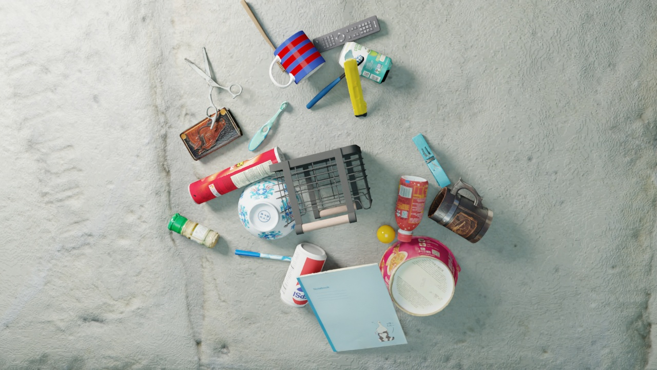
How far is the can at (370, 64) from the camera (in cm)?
94.5
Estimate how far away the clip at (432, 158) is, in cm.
99.5
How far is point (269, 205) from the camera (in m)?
0.983
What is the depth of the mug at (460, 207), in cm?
97.6
